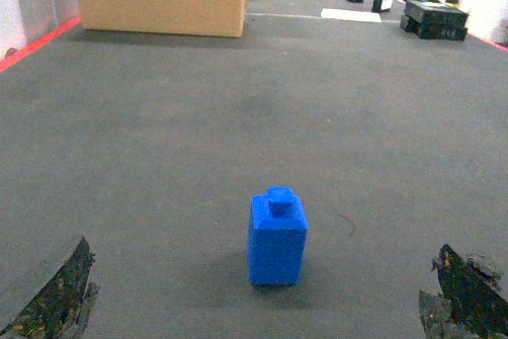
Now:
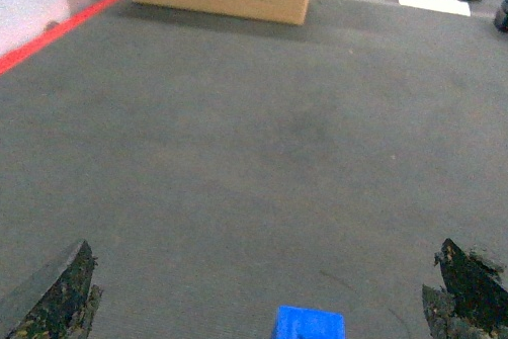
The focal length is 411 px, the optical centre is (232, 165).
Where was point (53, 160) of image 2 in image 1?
[38, 147]
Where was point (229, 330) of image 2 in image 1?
[214, 238]
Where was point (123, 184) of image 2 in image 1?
[106, 157]
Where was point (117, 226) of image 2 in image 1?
[107, 185]
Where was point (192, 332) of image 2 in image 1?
[184, 243]
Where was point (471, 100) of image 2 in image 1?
[387, 79]
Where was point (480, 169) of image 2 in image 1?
[398, 122]
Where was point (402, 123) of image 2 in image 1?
[333, 98]
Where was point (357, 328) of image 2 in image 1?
[314, 226]
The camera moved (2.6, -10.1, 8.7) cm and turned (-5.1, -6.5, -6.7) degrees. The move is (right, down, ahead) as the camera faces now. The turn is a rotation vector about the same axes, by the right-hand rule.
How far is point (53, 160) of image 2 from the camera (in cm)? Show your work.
In image 1: (38, 147)
Lens distortion: small
With the camera's turn undone = (38, 147) rotated by (5.1, 6.5, 6.7) degrees = (96, 93)
Disparity in y = 93 − 160 = -67 px
Pixels from centre = 93 − 165 = -72 px
Depth = (focal length × move down − pixels from centre × move ahead) ÷ disparity = (411 × (-10.1) − (-72) × 8.7) ÷ (-67) = (-4151.1 − (-626.4)) ÷ (-67) = -3524.7 ÷ (-67) = 52.6 cm
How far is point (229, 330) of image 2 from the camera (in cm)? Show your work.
In image 1: (214, 238)
Lens distortion: small
With the camera's turn undone = (214, 238) rotated by (5.1, 6.5, 6.7) degrees = (254, 201)
Disparity in y = 201 − 330 = -129 px
Pixels from centre = 201 − 165 = 36 px
Depth = (focal length × move down − pixels from centre × move ahead) ÷ disparity = (411 × (-10.1) − 36 × 8.7) ÷ (-129) = (-4151.1 − 313.2) ÷ (-129) = -4464.3 ÷ (-129) = 34.6 cm
